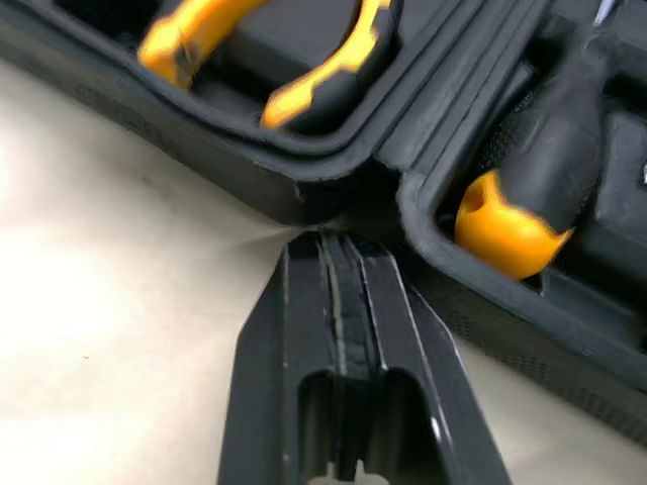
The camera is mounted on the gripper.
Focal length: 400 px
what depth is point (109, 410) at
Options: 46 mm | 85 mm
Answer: 85 mm
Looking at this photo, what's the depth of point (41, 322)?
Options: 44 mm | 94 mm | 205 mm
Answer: 94 mm
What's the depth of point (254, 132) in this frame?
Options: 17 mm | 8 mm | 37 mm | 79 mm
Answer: 79 mm
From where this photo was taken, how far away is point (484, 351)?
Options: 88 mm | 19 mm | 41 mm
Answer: 88 mm
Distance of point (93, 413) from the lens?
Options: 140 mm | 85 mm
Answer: 85 mm
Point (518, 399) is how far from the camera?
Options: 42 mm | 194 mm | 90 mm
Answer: 90 mm
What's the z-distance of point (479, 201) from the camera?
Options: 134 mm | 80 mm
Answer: 80 mm
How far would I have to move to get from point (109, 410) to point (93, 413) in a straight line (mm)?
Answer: 3 mm.
